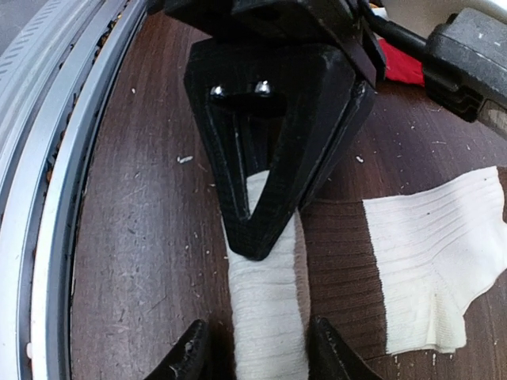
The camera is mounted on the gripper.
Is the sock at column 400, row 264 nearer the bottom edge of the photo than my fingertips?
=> No
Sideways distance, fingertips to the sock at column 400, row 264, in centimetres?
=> 7.4 to the right
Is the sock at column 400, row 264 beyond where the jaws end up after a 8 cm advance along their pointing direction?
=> No
